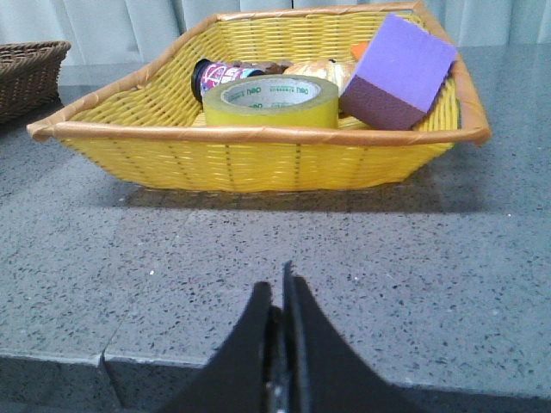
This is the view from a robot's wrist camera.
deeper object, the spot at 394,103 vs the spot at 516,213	The spot at 394,103.
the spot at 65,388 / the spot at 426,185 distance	26 cm.
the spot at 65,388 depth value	21 cm.
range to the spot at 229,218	29 cm.
